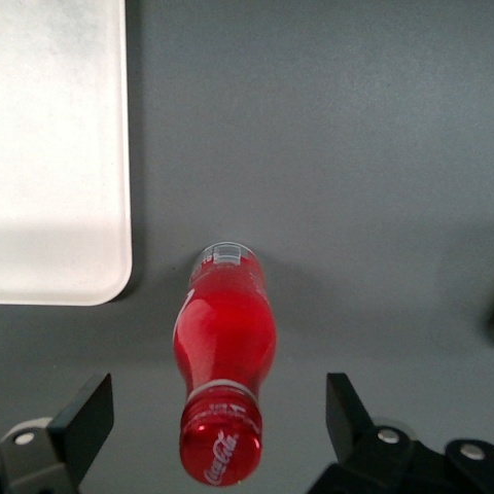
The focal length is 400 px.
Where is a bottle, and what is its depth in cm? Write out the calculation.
Location: (224, 334)
Edges: (178, 364), (271, 364)
Size in the image = 271 - 178 = 93 px
Actual size: about 4.0 cm
Depth = focal length * actual size / size in the image = 400 * 4.0 / 93 = 17.2 cm
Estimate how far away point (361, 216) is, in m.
0.293
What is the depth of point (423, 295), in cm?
31.2
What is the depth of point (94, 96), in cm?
26.2
